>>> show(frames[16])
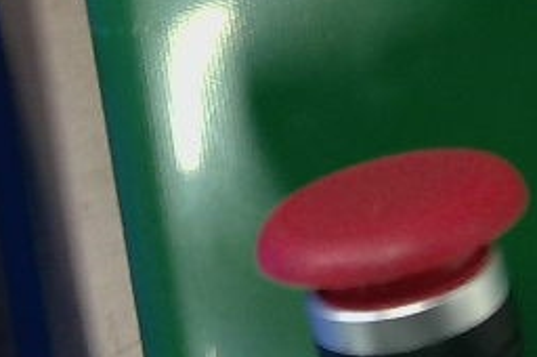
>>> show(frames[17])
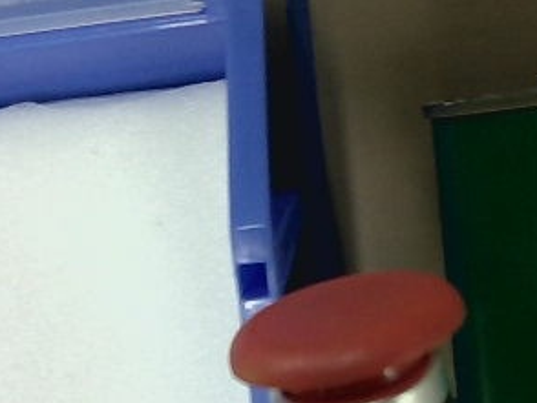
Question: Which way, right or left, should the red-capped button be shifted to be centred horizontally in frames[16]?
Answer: left

